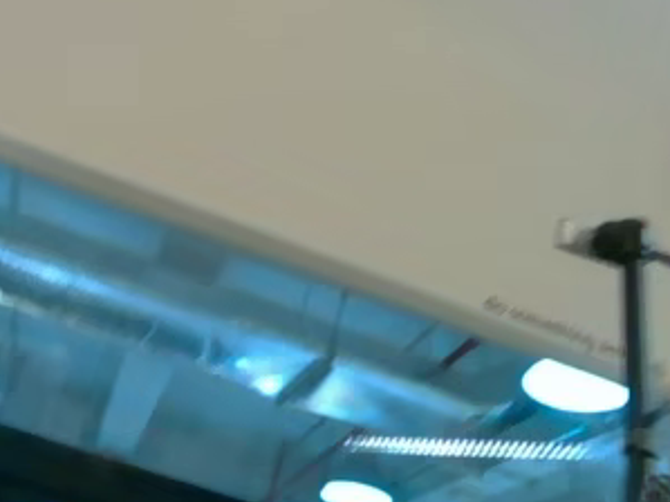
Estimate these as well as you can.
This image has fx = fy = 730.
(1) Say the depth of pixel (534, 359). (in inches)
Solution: 60.9 inches.
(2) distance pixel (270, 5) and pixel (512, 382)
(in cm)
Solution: 98.5 centimeters.
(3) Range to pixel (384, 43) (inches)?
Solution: 65.7 inches.
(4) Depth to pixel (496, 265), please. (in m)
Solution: 1.552 meters.
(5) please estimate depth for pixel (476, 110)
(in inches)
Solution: 66.8 inches.
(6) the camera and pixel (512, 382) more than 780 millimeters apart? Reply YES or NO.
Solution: YES.
